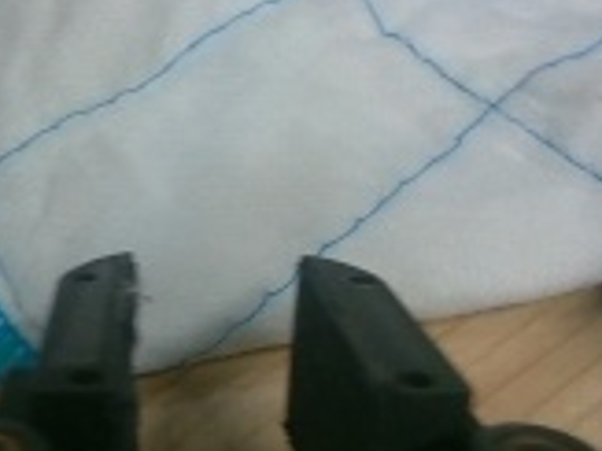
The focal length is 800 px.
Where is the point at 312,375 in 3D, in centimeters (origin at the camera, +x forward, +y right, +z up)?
(9.2, 0.1, -1.7)

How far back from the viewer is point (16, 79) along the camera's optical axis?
13.9cm

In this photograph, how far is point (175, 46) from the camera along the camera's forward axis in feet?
0.478

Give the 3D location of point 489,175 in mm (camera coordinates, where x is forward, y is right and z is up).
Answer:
(145, 31, 8)

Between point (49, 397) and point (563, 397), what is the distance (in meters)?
0.087

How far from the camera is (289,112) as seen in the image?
5.66 inches

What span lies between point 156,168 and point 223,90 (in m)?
0.022

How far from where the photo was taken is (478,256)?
13.7cm

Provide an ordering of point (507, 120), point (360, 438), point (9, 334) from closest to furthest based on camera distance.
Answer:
point (360, 438), point (9, 334), point (507, 120)

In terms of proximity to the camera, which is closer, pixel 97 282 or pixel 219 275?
pixel 97 282

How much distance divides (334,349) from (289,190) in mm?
47

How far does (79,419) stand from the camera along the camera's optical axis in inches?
2.77

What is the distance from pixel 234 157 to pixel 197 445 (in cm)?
4.9

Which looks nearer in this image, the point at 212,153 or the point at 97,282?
the point at 97,282

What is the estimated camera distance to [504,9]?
167 mm

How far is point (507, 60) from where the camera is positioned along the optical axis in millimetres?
160

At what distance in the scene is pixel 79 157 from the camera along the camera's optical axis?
0.432 ft

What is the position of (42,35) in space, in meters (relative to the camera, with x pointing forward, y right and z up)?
(0.144, -0.047, 0.035)

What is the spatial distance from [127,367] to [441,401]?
0.030 metres

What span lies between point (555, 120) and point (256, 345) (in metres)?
0.069

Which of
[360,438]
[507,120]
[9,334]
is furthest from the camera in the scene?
[507,120]

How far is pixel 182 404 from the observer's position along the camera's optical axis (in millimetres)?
117
